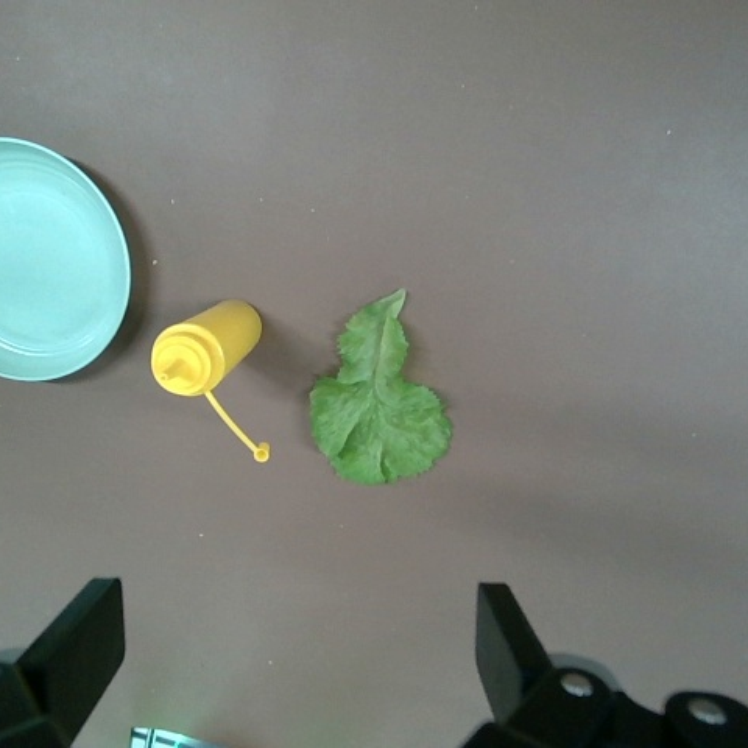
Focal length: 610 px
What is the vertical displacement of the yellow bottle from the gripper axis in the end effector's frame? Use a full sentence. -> For the arm to point straight at the yellow bottle, its up/down shift in the gripper's own frame is 5.1 cm up.
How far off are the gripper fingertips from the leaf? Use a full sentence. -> Distance from the claw tips to the leaf is estimated at 35.7 cm.
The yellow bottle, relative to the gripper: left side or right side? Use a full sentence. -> From the hand's current position, the yellow bottle is to the left.
